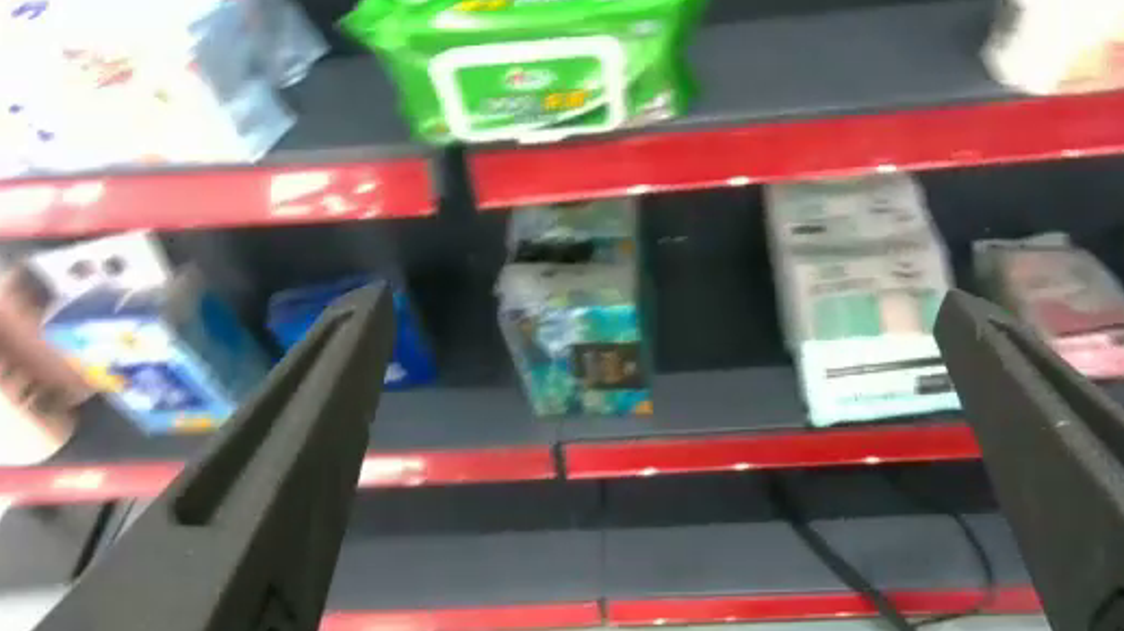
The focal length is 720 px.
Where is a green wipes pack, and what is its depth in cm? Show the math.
Location: (528, 40)
Endpoints: (387, 72), (692, 29)
Apparent size = sqrt((692 - 387)**2 + (72 - 29)**2) = 308 px
Physical size ~ 19.1 cm
Depth = focal length * physical size / apparent size = 720 * 19.1 / 308 = 44.6 cm
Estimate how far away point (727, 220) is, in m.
0.936
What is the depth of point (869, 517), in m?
1.078
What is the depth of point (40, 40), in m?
0.449
